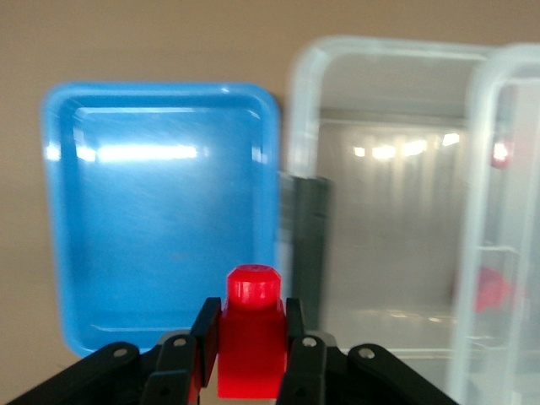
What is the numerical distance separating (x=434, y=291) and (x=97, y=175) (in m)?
0.462

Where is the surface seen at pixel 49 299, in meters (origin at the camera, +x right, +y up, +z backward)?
(-0.283, -0.118, -0.410)

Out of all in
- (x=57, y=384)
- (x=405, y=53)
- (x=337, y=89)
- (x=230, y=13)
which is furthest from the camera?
(x=230, y=13)

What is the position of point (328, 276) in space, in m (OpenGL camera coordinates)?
(0.074, -0.092, -0.429)

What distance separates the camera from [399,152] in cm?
41.3

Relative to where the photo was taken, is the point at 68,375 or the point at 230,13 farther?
the point at 230,13

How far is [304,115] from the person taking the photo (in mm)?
225

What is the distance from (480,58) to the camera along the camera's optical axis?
8.78 inches

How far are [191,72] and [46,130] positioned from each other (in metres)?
0.174

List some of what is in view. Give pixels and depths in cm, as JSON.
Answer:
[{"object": "blue tray", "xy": [161, 211], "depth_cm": 40.6}, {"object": "small red block", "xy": [251, 333], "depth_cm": 14.1}]

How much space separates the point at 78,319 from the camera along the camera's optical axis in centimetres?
39.6

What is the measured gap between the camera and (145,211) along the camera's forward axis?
0.404 meters

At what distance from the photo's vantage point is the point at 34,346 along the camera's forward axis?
417mm

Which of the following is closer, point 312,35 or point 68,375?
point 68,375

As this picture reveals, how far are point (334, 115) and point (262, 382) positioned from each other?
1.086ft

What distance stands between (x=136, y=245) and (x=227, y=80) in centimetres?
23.2

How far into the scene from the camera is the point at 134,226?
406 millimetres

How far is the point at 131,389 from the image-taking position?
0.344 ft
